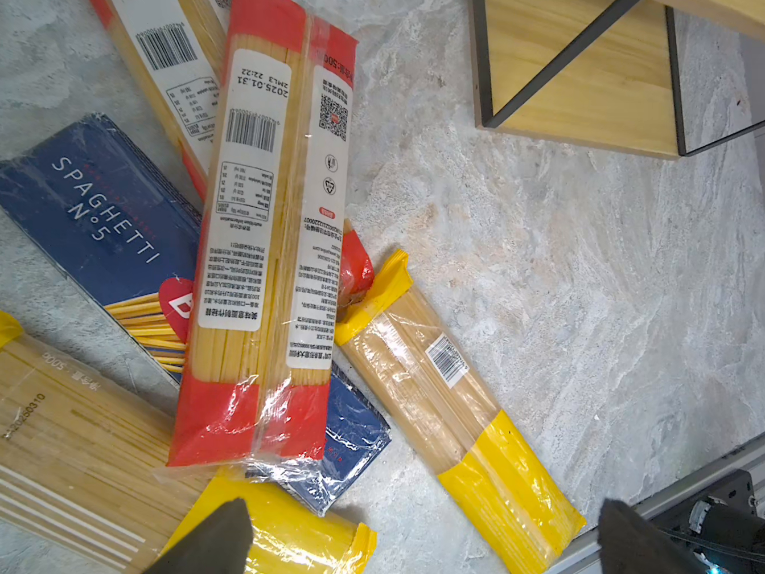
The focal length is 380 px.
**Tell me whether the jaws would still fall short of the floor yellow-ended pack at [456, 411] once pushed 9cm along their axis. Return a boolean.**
True

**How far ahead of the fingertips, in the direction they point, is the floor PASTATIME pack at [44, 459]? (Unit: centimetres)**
About 8.5cm.

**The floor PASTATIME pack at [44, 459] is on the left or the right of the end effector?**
Left.

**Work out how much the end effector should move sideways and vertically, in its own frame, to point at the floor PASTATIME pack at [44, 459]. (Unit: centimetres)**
21.0cm to the left / 8.1cm down.

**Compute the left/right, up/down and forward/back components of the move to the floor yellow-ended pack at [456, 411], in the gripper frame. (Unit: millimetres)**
23mm to the right / 137mm down / 178mm forward.

